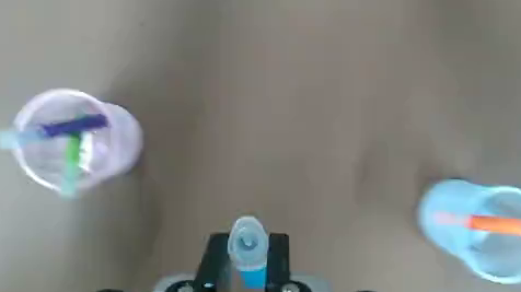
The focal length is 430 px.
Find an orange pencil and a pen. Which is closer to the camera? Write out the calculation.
Orange pencil: at (501, 226), depth ~ 41.4 cm
Pen: at (247, 246), depth ~ 15.1 cm
Comparison: 15.1 < 41.4
Closer: pen
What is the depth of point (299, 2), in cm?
49.4
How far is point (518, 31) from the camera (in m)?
0.512
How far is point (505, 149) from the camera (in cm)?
50.4
